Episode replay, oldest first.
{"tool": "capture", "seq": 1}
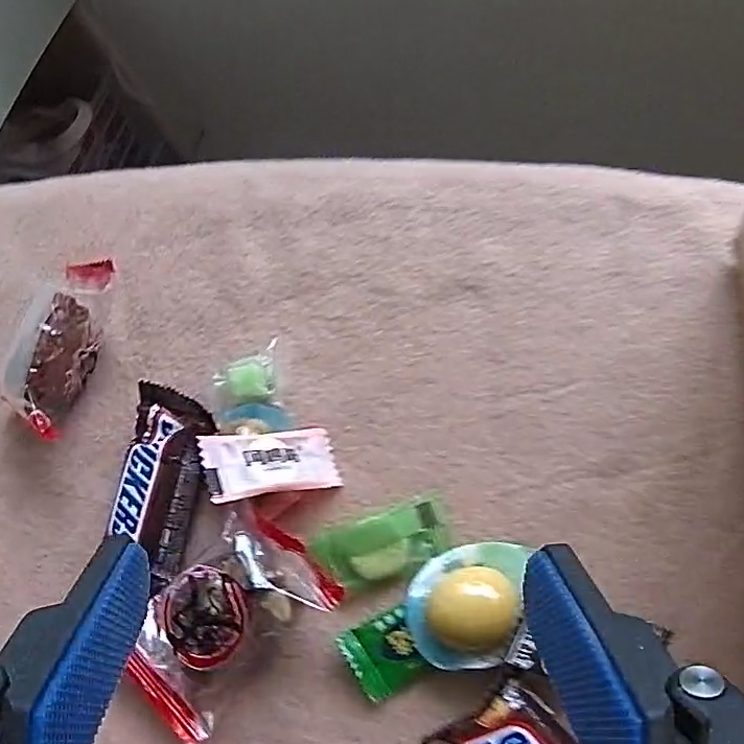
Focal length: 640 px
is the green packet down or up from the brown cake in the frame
Down.
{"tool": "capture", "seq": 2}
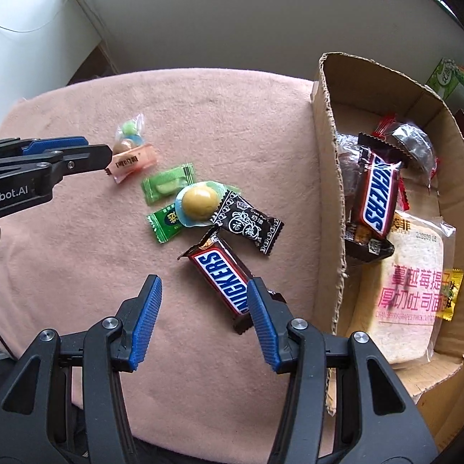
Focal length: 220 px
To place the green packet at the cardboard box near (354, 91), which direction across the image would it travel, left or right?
Right.
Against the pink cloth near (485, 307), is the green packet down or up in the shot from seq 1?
Down.
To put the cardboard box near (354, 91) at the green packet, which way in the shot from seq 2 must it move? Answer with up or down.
Down.
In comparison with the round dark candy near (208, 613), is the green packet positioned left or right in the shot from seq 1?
Right.
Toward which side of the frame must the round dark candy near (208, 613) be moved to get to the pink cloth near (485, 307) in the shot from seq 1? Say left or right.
Right.
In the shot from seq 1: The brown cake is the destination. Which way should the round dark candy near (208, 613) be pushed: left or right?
Left.
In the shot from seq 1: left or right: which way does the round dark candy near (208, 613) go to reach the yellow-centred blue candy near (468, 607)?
Right.
